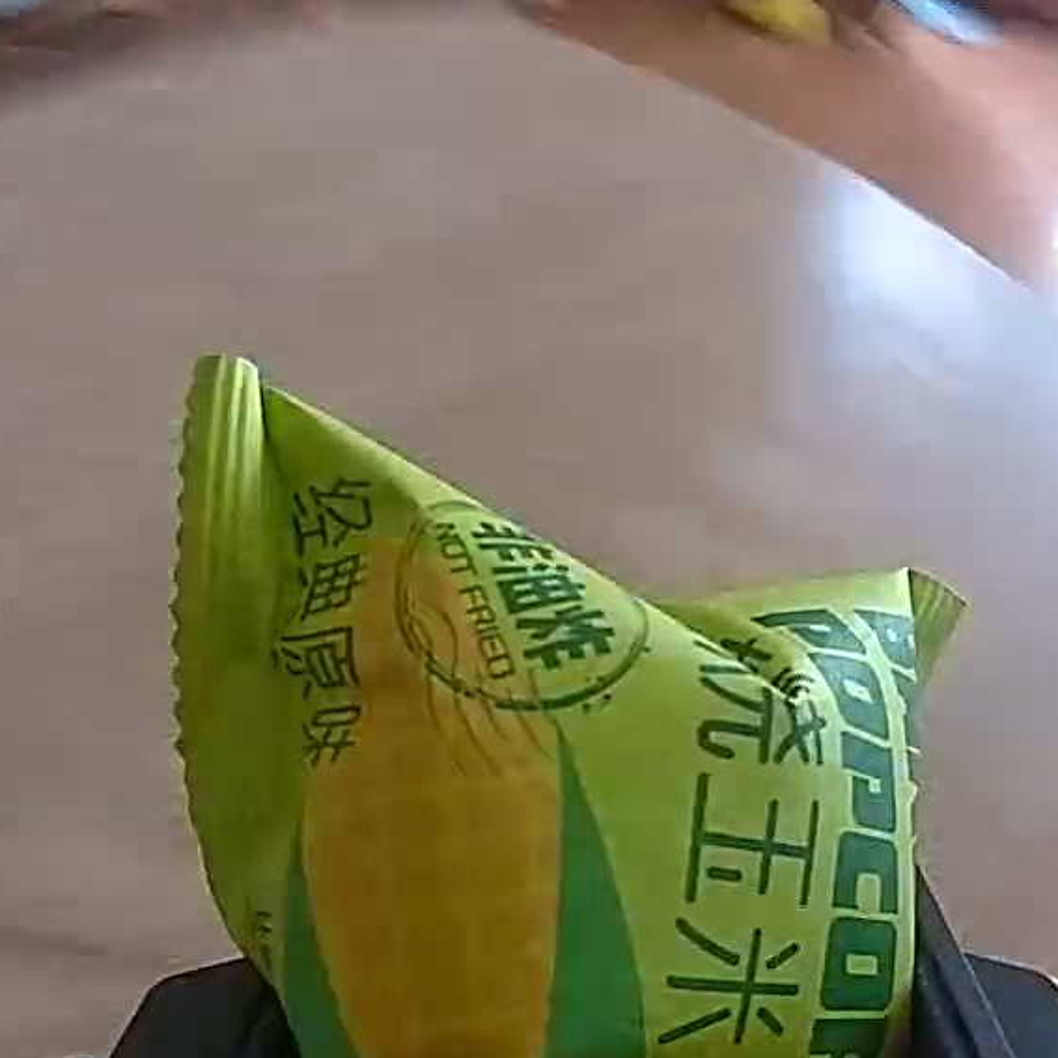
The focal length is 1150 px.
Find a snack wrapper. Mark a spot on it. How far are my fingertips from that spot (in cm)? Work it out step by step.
Where the fingertips would meet: pixel (586, 883), depth ≈ 13.1 cm
Snack wrapper: pixel (560, 859), depth ≈ 8.1 cm
Ahead = object depth - fingertip depth = 8.1 - 13.1 = -5.0 cm
Right of the fingertips ≈ -0.2 cm
Down from the fingertips ≈ -1.5 cm
Total distance = √(ahead² + right² + down²) = √((-5.0)² + (-0.2)² + (-1.5)²) = 5.2 cm
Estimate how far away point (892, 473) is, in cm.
33.1
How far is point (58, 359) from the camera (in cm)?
31.9
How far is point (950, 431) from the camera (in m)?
0.350
